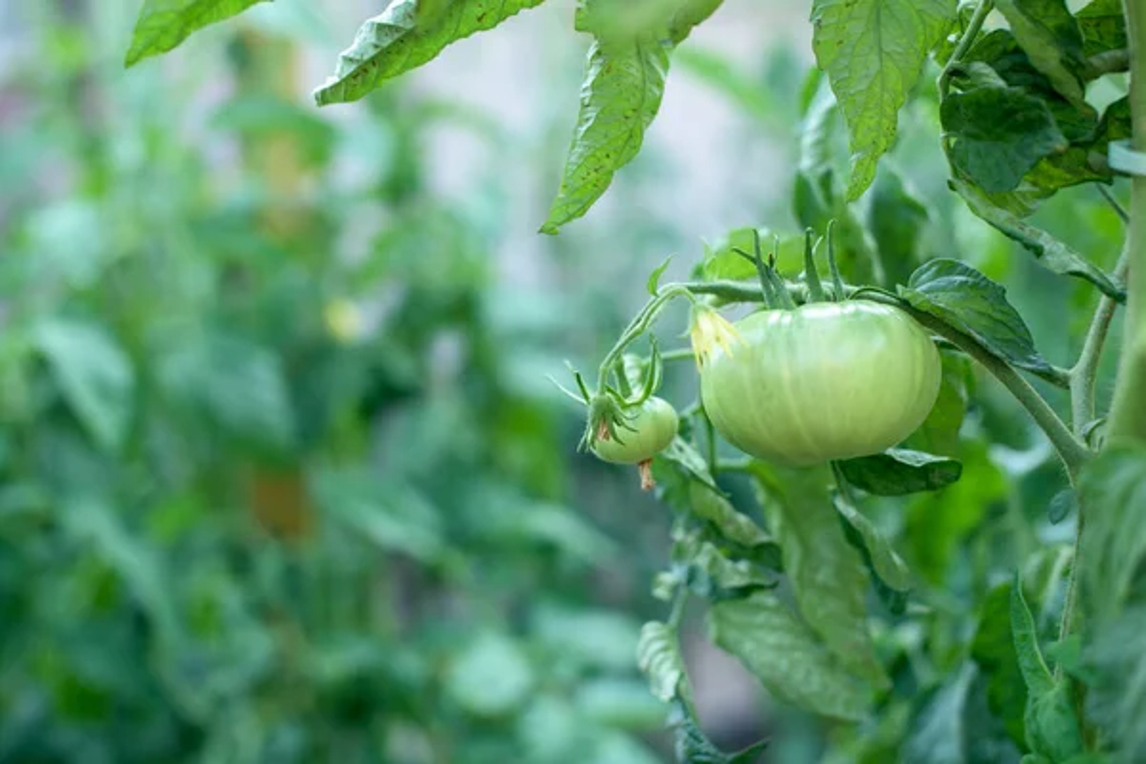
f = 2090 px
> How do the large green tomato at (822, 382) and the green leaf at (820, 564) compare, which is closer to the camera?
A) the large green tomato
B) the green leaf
A
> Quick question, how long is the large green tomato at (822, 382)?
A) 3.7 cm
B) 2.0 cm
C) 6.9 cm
C
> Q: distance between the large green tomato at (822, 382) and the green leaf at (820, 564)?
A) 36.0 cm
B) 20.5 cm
B
